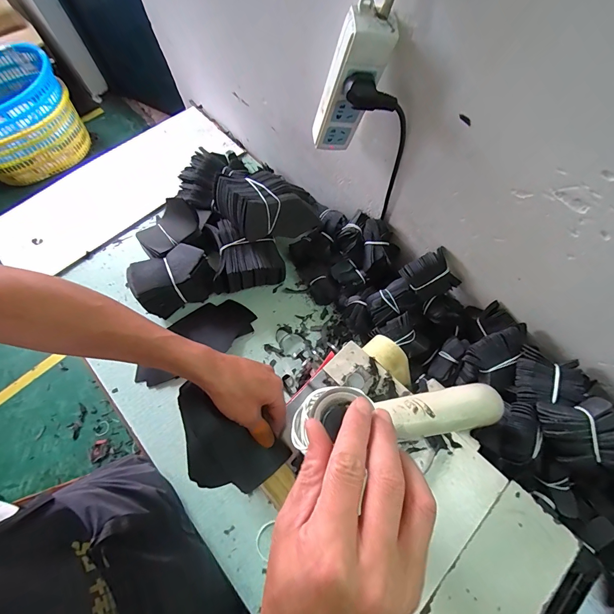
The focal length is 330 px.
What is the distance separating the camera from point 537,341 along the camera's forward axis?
47.8cm

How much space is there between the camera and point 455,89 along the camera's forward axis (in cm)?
34.3

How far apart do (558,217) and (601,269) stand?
0.072m

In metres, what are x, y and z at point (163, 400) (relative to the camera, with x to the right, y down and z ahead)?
(-0.246, 0.160, 0.574)

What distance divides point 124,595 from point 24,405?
1253 mm

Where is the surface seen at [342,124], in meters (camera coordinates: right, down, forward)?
(0.046, -0.237, 0.434)

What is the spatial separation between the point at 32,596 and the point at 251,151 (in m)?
0.786

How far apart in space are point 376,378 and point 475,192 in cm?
26.4

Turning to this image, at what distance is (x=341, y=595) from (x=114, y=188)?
98.0cm

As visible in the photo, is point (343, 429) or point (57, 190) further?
point (57, 190)

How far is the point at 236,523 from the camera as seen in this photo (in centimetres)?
50.1

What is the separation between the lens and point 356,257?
1.934 ft

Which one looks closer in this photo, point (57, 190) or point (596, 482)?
point (596, 482)

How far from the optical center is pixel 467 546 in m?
0.371

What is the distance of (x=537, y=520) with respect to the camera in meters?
0.376

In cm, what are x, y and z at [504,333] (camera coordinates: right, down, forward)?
(27.2, 3.6, 46.0)

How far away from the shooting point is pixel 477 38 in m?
0.308

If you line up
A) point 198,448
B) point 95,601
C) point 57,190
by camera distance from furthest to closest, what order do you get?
point 57,190
point 198,448
point 95,601

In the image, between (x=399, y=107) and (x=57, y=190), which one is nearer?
(x=399, y=107)

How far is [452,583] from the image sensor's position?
0.356m

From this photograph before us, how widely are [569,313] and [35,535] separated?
23.48 inches

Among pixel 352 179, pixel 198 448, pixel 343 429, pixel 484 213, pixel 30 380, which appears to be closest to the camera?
pixel 343 429

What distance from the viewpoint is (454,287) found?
0.540 meters
